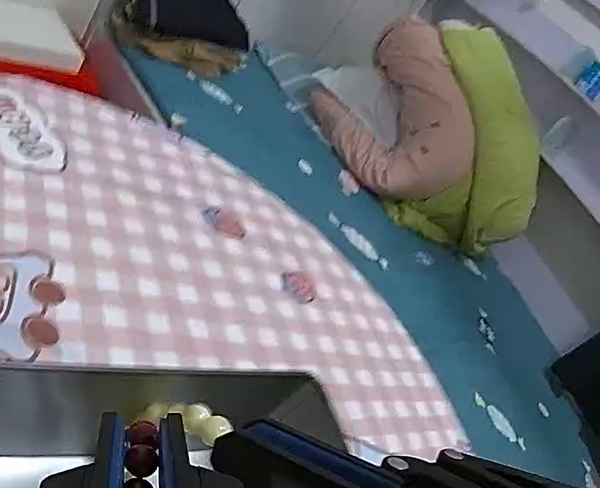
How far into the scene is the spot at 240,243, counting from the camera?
0.371 meters.
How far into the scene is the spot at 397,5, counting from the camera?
1.929 meters.
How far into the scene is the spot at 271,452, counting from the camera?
0.139 meters.
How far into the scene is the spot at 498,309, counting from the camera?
1.522 meters.
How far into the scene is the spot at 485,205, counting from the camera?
1.455 meters.
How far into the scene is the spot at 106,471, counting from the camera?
0.086 meters.
